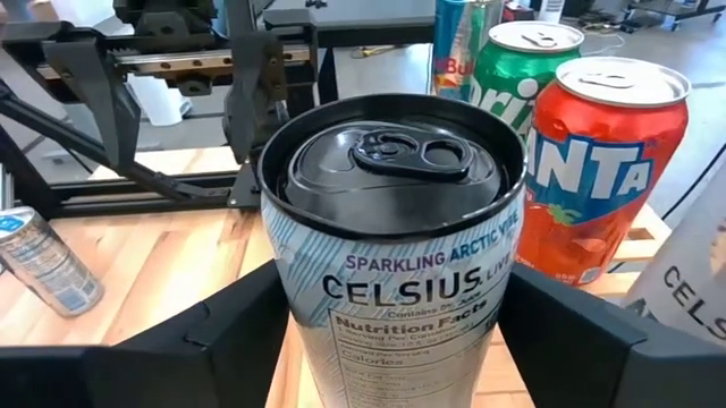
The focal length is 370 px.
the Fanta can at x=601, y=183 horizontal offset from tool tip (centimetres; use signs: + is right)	+10.2
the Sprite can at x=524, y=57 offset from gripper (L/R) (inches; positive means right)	+3.3
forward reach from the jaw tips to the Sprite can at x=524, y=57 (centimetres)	13.3
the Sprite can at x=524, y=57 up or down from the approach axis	up
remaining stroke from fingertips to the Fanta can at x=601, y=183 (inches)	2.6
